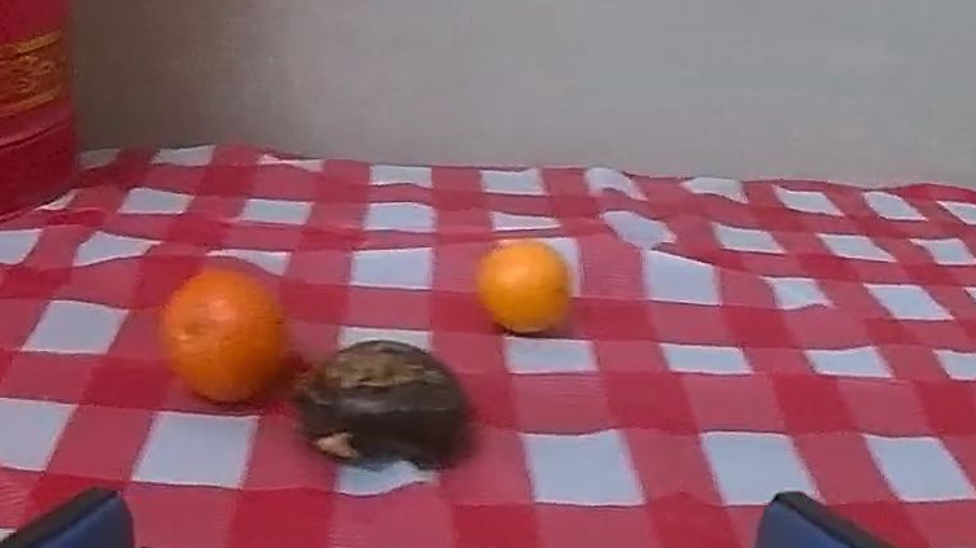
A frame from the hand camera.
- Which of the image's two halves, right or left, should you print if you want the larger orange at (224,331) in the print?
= left
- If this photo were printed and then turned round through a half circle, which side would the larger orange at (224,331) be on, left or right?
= right
